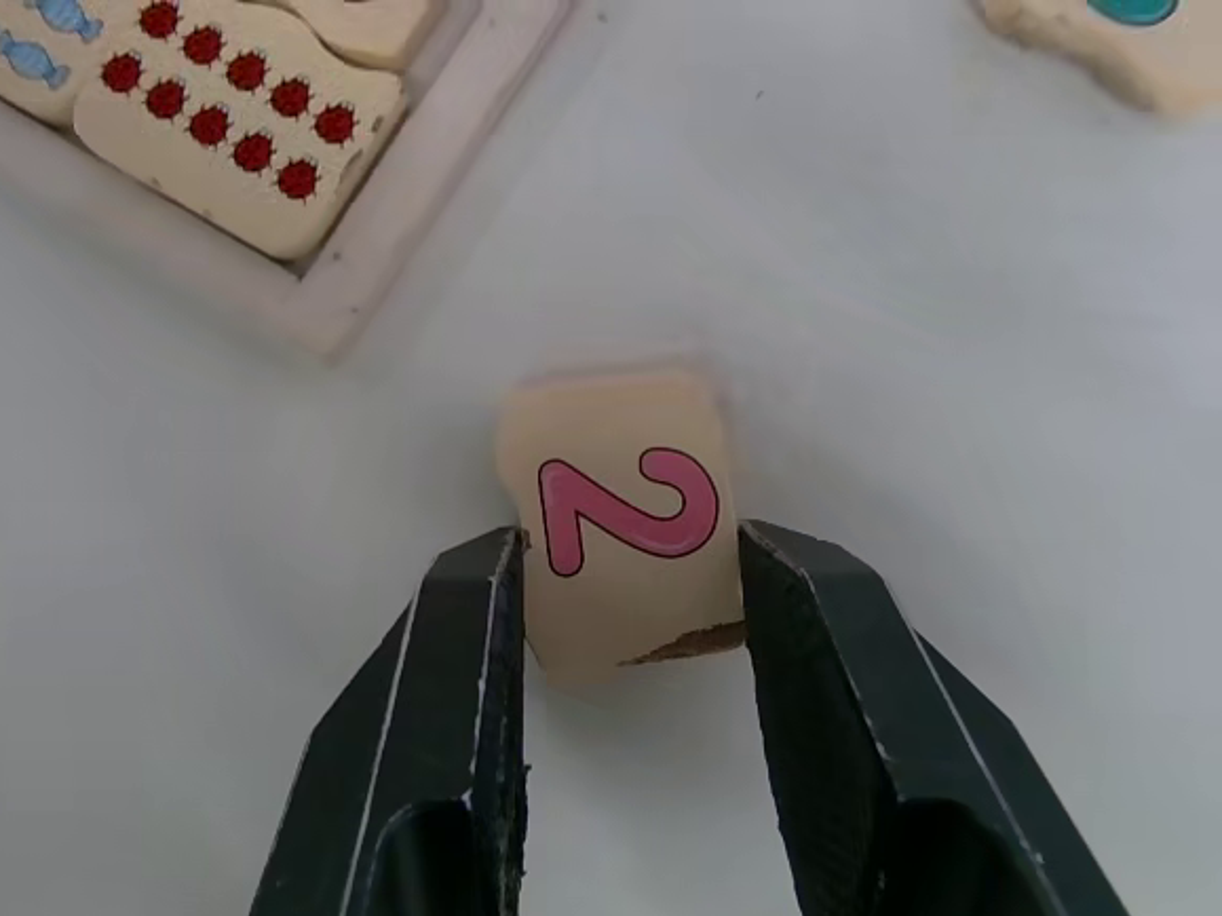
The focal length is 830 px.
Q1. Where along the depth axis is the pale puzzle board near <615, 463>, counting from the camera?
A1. approx. 103 millimeters

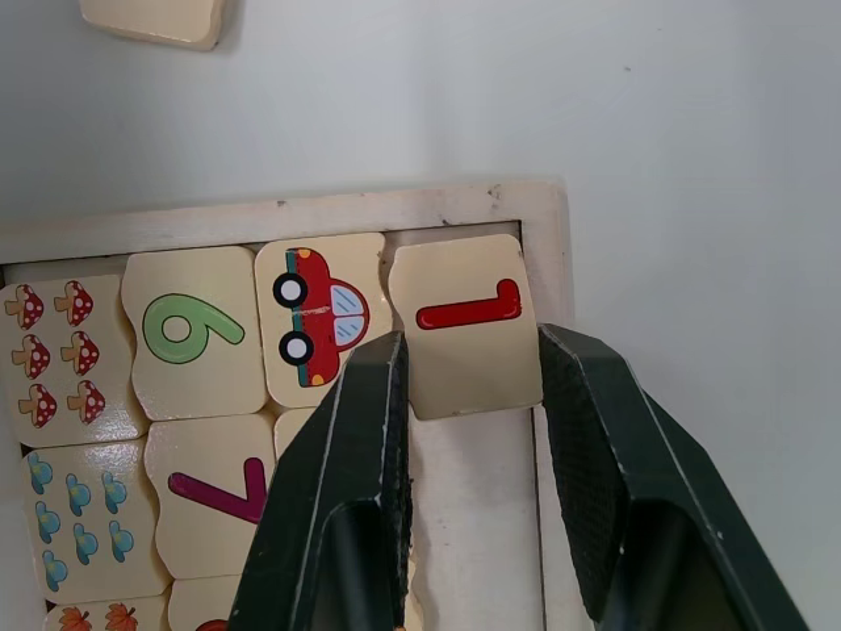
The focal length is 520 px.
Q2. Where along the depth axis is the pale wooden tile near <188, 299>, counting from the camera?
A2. approx. 110 millimeters

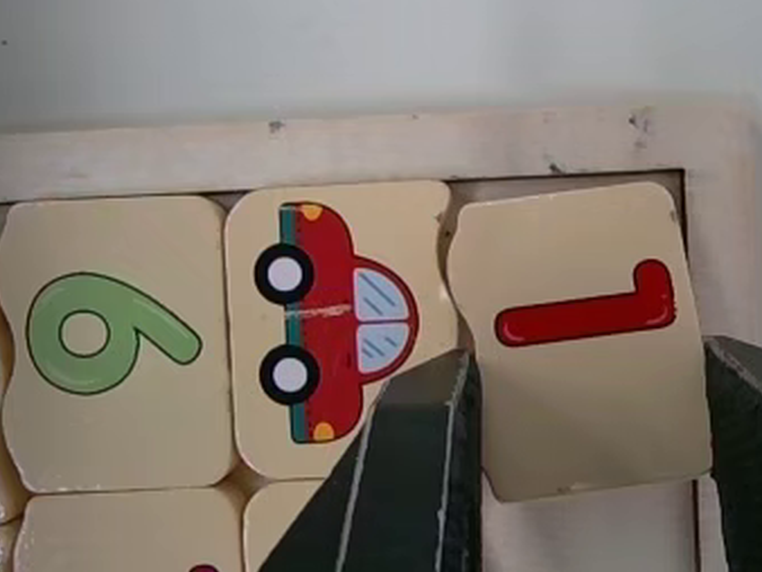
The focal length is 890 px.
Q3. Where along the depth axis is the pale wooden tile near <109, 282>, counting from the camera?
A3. approx. 109 millimeters

